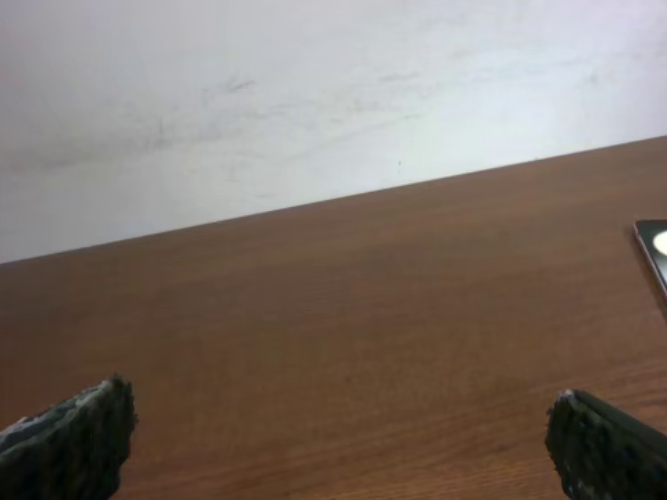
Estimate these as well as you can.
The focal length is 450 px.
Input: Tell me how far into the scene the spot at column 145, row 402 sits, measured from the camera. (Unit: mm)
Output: 351 mm.
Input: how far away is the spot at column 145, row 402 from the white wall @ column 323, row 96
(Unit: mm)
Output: 393 mm.
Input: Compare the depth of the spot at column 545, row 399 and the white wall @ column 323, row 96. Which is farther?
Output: The white wall @ column 323, row 96.
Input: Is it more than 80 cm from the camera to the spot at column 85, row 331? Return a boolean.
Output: False
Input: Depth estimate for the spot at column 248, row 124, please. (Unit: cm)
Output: 56.7 cm.
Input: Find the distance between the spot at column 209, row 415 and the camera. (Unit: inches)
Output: 12.9 in.
